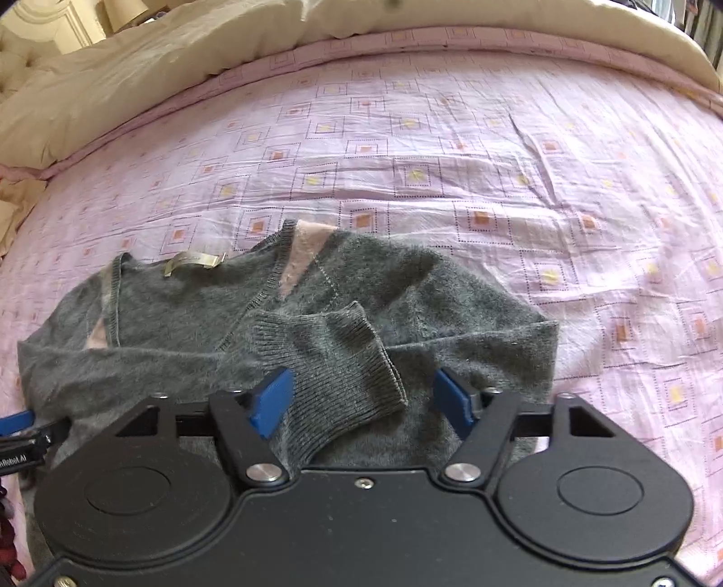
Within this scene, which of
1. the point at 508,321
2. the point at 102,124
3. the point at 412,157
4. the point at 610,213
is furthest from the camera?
the point at 102,124

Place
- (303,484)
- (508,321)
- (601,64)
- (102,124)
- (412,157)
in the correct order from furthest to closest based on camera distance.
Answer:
(102,124), (601,64), (412,157), (508,321), (303,484)

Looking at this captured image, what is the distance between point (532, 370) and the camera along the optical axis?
0.488 ft

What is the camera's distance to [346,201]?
9.34 inches

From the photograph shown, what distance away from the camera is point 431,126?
0.269m

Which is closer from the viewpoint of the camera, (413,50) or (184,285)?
(184,285)

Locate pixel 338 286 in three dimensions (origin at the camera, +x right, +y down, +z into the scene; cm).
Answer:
(-1.7, -0.6, 19.7)

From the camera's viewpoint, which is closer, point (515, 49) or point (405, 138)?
point (405, 138)

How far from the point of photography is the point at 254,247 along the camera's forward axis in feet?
0.745

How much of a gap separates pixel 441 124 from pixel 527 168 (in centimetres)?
8.9

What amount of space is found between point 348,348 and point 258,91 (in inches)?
15.13

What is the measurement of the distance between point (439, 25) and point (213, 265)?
0.420 metres

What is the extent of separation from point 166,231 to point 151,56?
41.1 cm

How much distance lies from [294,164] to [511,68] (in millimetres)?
295

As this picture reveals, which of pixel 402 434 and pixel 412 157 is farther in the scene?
pixel 412 157

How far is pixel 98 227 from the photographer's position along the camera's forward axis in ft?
0.986

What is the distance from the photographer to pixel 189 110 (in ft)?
1.307

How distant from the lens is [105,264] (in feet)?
0.865

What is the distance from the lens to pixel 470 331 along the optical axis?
0.168m

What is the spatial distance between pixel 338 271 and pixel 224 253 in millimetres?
97

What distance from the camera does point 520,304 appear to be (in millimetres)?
177

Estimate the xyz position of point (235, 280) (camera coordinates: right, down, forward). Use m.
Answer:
(-0.088, -0.011, 0.215)

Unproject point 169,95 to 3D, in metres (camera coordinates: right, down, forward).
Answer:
(-0.315, -0.322, 0.397)
